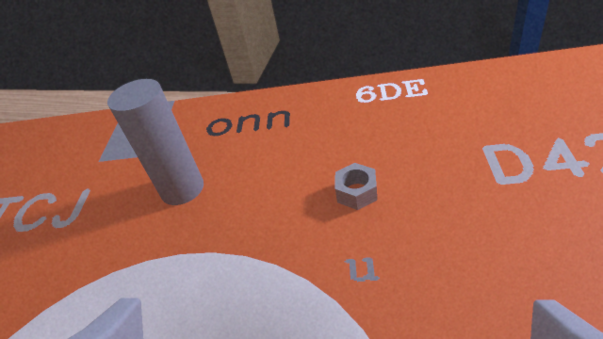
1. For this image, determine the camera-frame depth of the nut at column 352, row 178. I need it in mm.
about 219 mm
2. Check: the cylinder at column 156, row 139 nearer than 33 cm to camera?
yes
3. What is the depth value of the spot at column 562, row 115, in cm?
about 23.3 cm
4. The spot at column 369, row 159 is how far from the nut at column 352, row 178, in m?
about 0.020 m
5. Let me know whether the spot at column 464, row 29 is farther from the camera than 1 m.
yes
